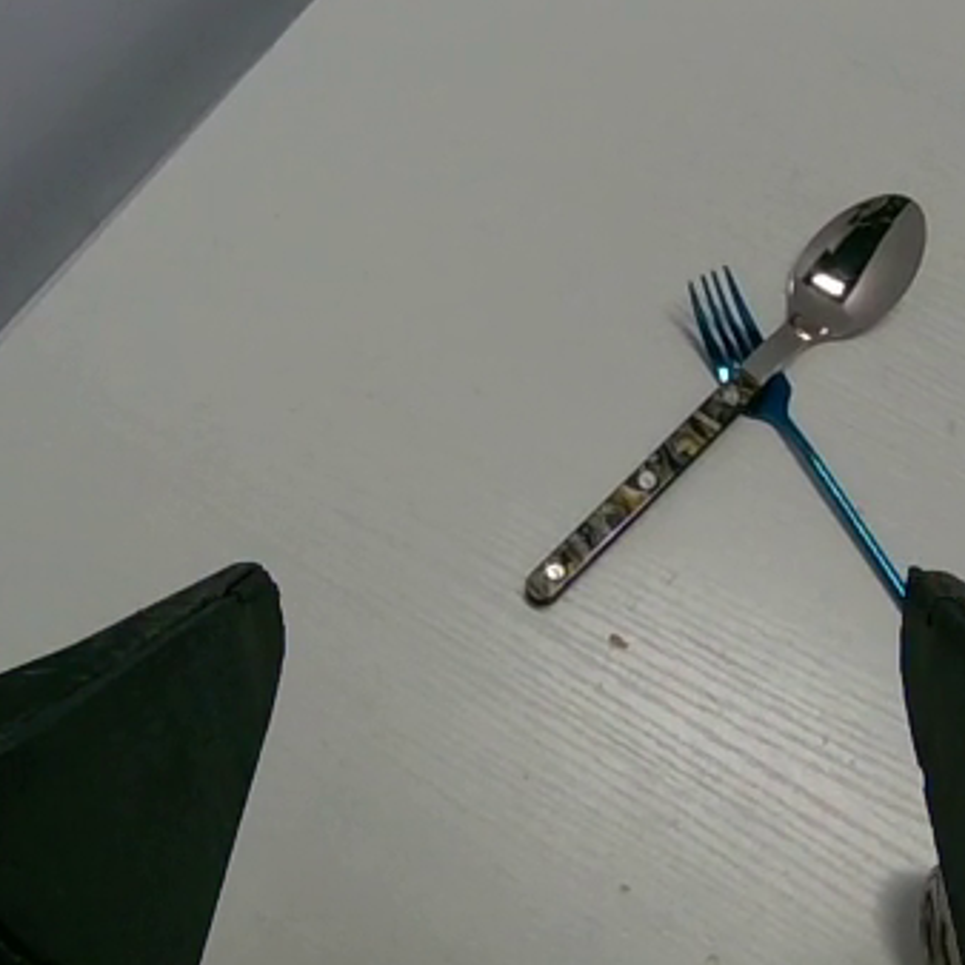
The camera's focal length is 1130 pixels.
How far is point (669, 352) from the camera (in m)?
0.431
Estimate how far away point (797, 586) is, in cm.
39.8
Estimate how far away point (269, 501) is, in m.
0.396
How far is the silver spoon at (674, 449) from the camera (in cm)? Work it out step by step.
True size ~ 21.1 cm
Opposite edges: (528, 596), (918, 206)
Apparent size = sqrt((918 - 528)**2 + (596 - 206)**2) = 552 px
Depth = focal length * true size / apparent size = 1130 * 21.1 / 552 = 43.2 cm
